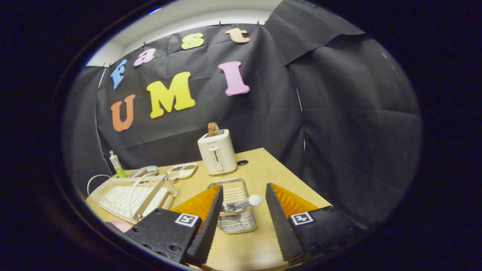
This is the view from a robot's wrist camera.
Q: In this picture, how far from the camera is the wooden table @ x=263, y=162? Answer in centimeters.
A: 45.9 cm.
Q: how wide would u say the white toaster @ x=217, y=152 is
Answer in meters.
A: 0.118 m.
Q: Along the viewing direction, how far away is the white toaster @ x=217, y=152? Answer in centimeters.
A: 40.0 cm.
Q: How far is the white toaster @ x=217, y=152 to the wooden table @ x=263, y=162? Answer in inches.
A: 7.2 in.
